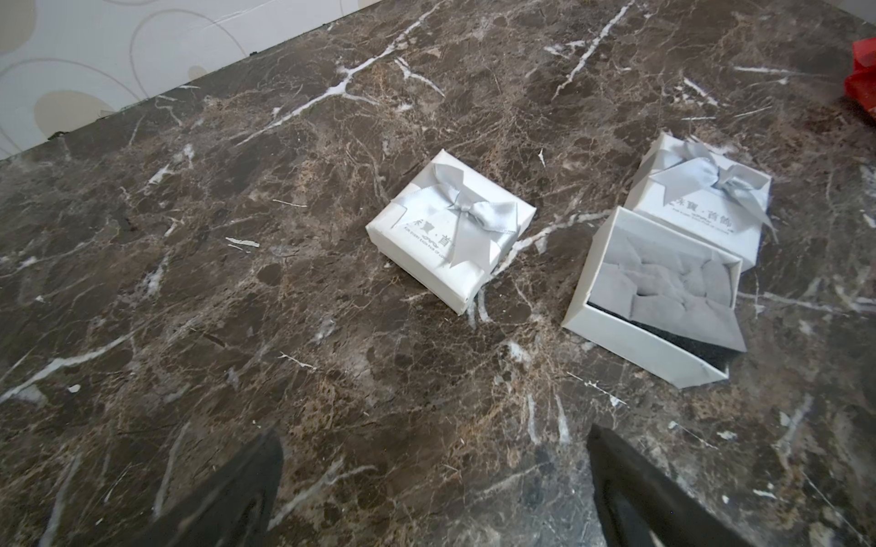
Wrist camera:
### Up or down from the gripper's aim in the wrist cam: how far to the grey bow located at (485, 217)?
Up: 34 millimetres

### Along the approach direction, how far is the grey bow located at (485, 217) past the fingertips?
108 millimetres

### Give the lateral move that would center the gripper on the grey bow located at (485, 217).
Right: 29 millimetres

